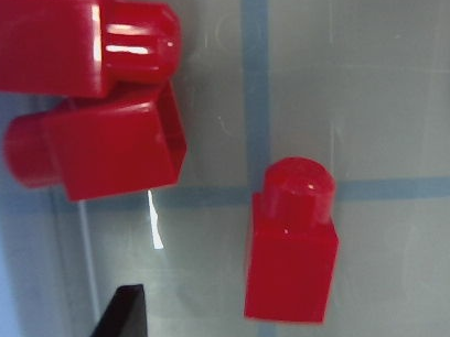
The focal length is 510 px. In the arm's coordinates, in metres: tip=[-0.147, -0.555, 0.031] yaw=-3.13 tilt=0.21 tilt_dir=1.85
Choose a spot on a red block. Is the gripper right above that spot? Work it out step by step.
Red block: pixel (293, 241)
Going straight down, the gripper lands at: (290, 254)
Error right in the picture ≈ 0.001 m
Error up in the picture ≈ 0.005 m
Picture right, in the arm's axes = (cos(yaw), sin(yaw)) = (cos(-3.13), sin(-3.13)) = (-1.000, -0.012)
Picture up, in the arm's axes = (-sin(yaw), cos(yaw)) = (0.012, -1.000)
Move = error right · picture right + error up · picture up = 0.001 · (-1.000, -0.012) + 0.005 · (0.012, -1.000) = (-0.001, -0.005) m
New position = tip + move = (-0.147, -0.555) + (-0.001, -0.005) = (-0.148, -0.560) m
Distance to move = √((-0.001)² + (-0.005)²) = 0.005 m
Lined up (within 0.02 m)? 0.005 < 0.02, so yes
